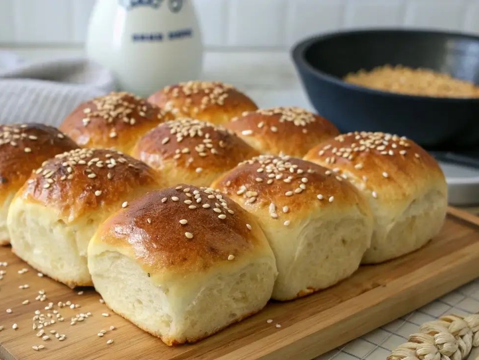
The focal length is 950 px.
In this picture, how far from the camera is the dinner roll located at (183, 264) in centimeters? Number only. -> 40.6
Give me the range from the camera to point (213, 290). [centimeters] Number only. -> 41.6
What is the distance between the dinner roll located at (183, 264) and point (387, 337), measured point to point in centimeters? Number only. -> 10.6
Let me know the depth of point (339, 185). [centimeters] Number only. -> 46.6
